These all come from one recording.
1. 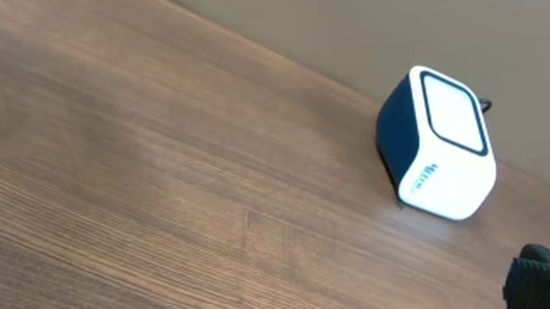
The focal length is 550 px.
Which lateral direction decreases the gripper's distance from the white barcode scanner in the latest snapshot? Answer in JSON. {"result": "right"}
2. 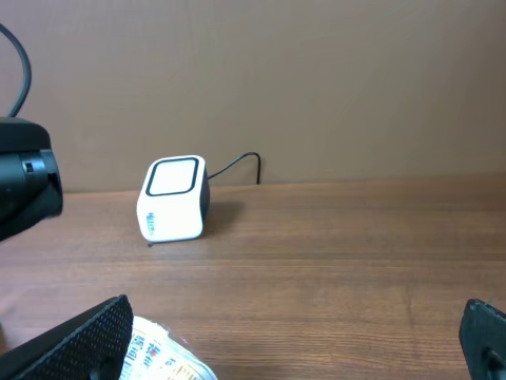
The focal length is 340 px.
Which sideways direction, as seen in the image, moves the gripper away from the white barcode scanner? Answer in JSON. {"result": "right"}
